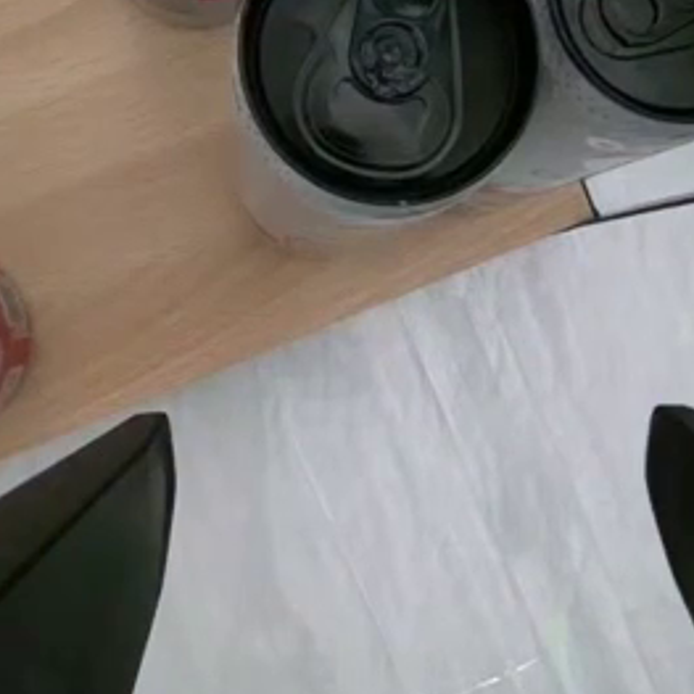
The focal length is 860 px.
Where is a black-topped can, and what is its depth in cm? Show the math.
Position in the image: (383, 40)
Opposite edges: (234, 83), (537, 59)
Size in the image = √((537 - 234)² + (83 - 59)²) = 304 px
True size ≈ 5.4 cm
Depth = focal length · true size / size in the image = 860 · 5.4 / 304 = 15.3 cm
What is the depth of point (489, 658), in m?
0.35
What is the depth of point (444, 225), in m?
0.30
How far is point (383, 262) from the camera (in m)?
0.30
